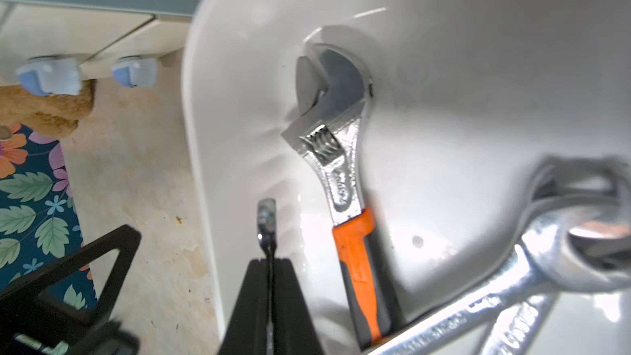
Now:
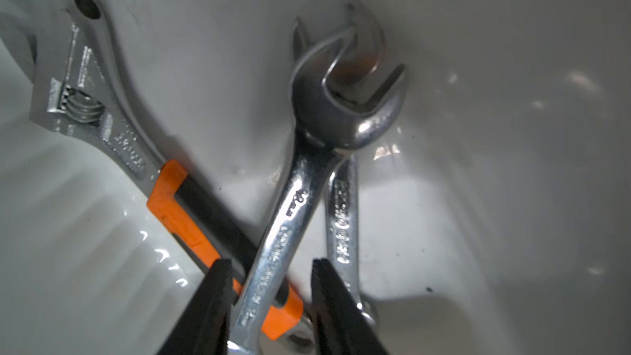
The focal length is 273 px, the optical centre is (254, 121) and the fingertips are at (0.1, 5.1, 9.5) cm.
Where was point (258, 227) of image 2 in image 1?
[411, 295]
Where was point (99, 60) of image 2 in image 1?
[359, 121]
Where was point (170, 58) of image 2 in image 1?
[407, 139]
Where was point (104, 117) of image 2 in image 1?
[335, 157]
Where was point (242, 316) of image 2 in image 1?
out of view
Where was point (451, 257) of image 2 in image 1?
out of view
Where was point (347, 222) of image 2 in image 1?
[517, 342]
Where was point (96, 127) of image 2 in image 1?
[324, 159]
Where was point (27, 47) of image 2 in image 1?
[313, 95]
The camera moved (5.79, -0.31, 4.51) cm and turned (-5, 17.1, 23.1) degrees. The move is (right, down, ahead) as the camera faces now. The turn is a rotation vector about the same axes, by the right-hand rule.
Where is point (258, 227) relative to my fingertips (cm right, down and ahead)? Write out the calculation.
Same point in image 1: (411, 295)
Lens distortion: small
Corrected for the turn = (411, 295) rotated by (5, -17.1, -23.1) degrees = (354, 196)
Parallax in x = 354 - 258 = 96 px
Pixels from centre = 354 - 254 = 100 px
Depth = (focal length * move right - pixels from centre * move ahead) / parallax = (273 * 5.79 - 100 * 4.51) / 96 = (1580.67 - 451) / 96 = 1129.67 / 96 = 11.8 cm
Right of the camera ~ 0.1 cm
Down from the camera ~ 4.3 cm
Offset = (right, down, depth) - fingertips = (0.1, 4.3, 11.8) - (0.1, 5.1, 9.5) = (0.0, -0.8, 2.3) cm
Between the fingers? no
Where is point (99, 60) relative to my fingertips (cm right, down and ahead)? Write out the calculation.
Same point in image 1: (359, 121)
Lens distortion: small
Corrected for the turn = (359, 121) rotated by (5, -17.1, -23.1) degrees = (263, 75)
Parallax in x = 263 - 99 = 164 px
Pixels from centre = 263 - 254 = 9 px
Depth = (focal length * move right - pixels from centre * move ahead) / parallax = (273 * 5.79 - 9 * 4.51) / 164 = (1580.67 - 40.59) / 164 = 1540.08 / 164 = 9.4 cm
Right of the camera = (x - centre x) * depth / focal length = (99 - 254) * 9.4 / 273 = -5.3 cm
Down from the camera = (y - centre y) * depth / focal length = (60 - 121) * 9.4 / 273 = -2.1 cm
Offset = (right, down, depth) - fingertips = (-5.3, -2.1, 9.4) - (0.1, 5.1, 9.5) = (-5.4, -7.2, -0.1) cm
Between the fingers? no
